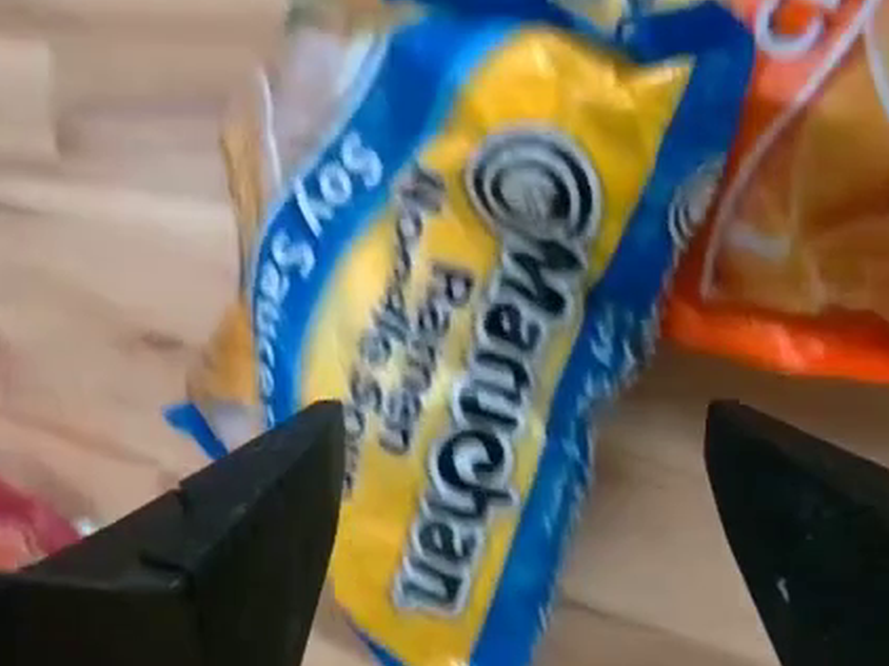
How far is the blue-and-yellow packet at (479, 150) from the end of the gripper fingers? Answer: approximately 47 mm
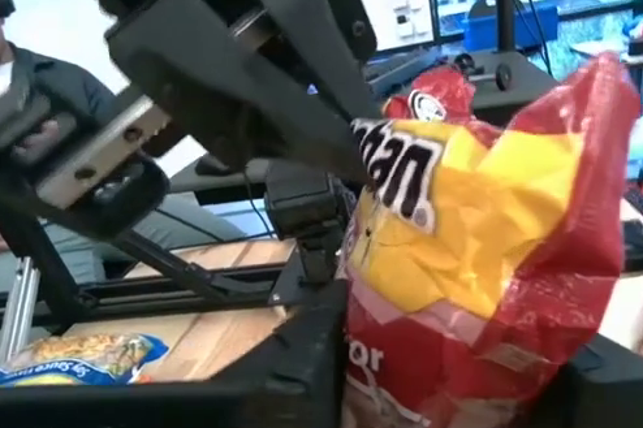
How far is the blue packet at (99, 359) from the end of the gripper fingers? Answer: approximately 410 mm
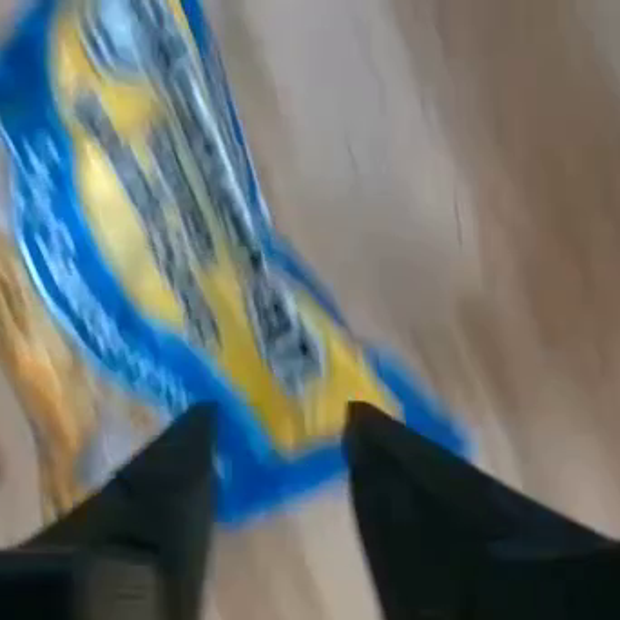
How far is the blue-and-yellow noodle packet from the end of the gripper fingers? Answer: approximately 45 mm
